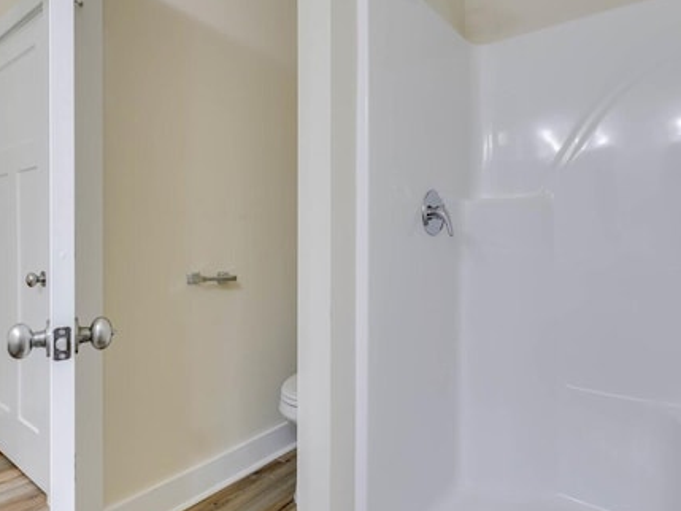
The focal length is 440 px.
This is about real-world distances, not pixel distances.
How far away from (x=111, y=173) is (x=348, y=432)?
1.13 meters

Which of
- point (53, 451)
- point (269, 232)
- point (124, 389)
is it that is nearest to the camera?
point (53, 451)

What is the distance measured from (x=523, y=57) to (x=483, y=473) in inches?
64.2

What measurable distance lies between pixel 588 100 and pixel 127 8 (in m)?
1.65

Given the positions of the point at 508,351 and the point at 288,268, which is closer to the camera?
the point at 508,351

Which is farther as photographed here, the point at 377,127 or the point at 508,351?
the point at 508,351

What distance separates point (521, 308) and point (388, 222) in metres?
0.70

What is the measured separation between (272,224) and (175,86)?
71 cm

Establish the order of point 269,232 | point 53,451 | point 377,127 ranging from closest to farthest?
point 53,451
point 377,127
point 269,232

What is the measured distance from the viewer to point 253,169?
1.98m

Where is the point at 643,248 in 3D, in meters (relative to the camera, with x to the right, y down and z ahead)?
(1.05, -0.02, 1.49)

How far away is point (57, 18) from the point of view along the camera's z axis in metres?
0.92

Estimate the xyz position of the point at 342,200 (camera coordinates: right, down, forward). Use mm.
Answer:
(6, -151, 1212)

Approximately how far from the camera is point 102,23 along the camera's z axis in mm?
1431

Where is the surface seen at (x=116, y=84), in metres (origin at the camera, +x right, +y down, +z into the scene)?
(-0.75, -0.57, 1.49)

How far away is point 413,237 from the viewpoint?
1475mm

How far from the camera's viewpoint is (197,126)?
5.72 feet

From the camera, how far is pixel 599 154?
1563 millimetres

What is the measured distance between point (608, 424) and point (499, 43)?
1.50m

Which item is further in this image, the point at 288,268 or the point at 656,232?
the point at 288,268

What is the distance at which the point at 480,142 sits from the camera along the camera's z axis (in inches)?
71.0

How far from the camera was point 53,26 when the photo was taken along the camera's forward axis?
0.91m

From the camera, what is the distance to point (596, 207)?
1565mm
